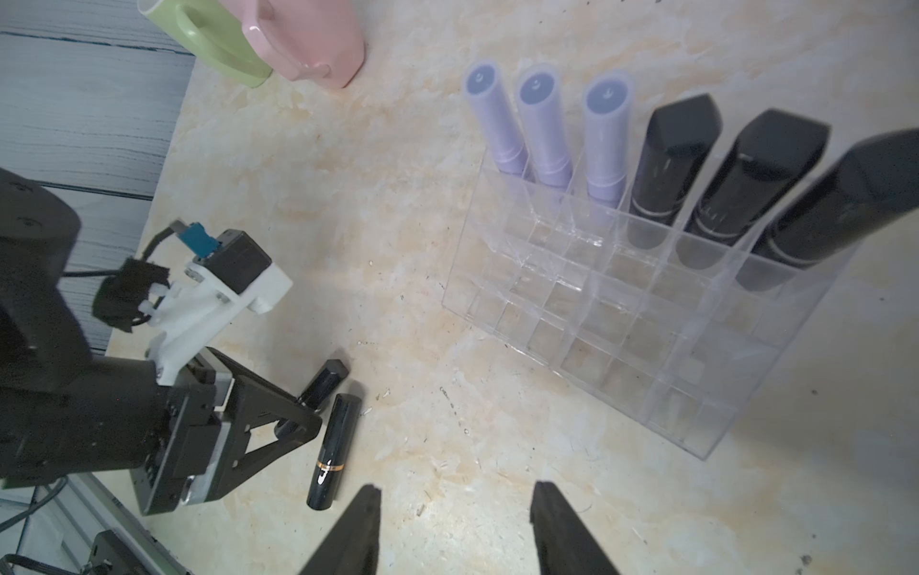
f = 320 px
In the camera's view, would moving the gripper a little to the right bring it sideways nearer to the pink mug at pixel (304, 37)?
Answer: no
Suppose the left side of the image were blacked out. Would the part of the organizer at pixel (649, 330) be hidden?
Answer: no
